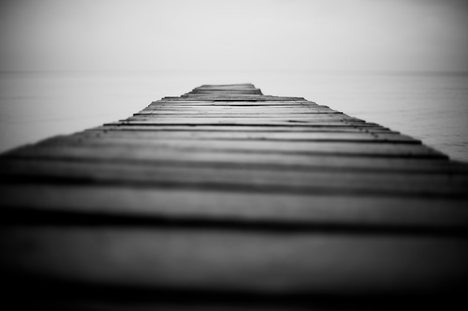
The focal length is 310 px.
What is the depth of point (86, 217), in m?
0.56
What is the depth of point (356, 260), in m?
0.49
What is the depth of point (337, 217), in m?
0.56
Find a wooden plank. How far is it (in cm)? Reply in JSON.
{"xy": [268, 148], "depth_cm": 91.0}
